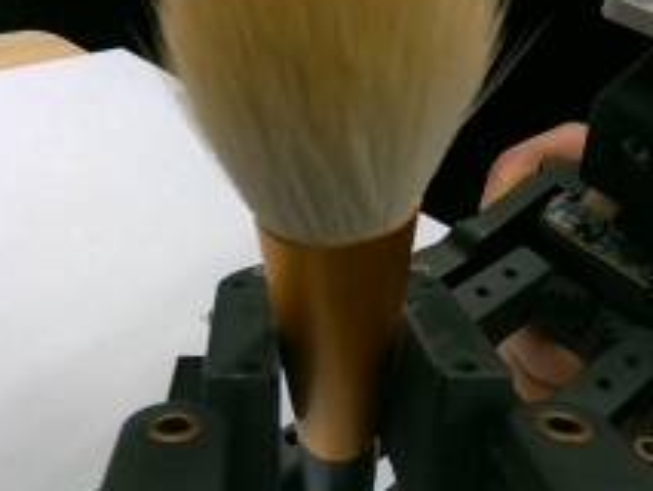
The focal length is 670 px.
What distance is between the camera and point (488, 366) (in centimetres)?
7.8

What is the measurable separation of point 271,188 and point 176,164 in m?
0.416

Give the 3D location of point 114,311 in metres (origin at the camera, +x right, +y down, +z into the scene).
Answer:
(-0.107, 0.033, 0.328)

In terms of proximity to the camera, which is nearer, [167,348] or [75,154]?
[167,348]

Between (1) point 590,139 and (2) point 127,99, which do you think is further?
(2) point 127,99

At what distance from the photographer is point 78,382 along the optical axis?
11.13 inches

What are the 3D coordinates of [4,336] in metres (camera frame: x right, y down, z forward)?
(-0.146, 0.041, 0.288)

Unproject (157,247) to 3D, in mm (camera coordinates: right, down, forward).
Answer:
(-99, 1, 383)

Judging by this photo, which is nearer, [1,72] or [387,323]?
[387,323]

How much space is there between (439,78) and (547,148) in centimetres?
14.9

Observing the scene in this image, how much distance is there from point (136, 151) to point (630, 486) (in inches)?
17.49

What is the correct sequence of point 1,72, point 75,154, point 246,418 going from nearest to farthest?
point 246,418, point 75,154, point 1,72

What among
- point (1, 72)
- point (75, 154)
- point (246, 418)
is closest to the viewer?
point (246, 418)

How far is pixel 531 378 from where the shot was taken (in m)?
0.194

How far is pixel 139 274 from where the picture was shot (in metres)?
0.359

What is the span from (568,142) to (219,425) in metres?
0.167

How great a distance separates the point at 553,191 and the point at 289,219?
0.424 feet

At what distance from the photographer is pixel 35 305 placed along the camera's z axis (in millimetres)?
311

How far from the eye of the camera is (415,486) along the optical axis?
0.273ft

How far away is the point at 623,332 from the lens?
0.524 ft

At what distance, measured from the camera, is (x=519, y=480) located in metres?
0.068

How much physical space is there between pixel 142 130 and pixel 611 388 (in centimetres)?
42.1

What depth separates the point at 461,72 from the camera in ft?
0.229
